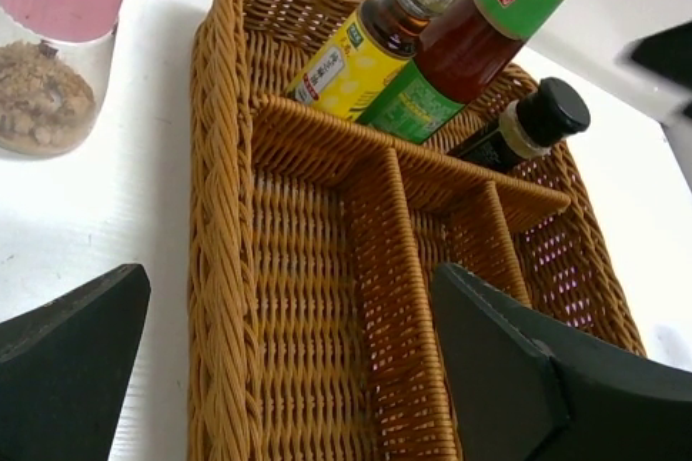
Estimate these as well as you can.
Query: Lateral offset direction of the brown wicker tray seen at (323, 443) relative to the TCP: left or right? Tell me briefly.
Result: Hmm, right.
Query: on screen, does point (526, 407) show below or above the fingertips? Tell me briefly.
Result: In the photo, point (526, 407) is below the fingertips.
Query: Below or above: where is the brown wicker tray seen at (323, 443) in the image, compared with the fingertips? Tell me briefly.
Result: In the image, the brown wicker tray seen at (323, 443) is below the fingertips.
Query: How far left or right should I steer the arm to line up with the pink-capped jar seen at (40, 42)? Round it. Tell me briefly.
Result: Roughly 10cm left for the pink-capped jar seen at (40, 42).
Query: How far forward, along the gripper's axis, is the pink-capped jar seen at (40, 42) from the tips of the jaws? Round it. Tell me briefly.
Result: About 10cm, forward only.
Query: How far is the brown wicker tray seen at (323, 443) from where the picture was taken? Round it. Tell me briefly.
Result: Approximately 27cm.
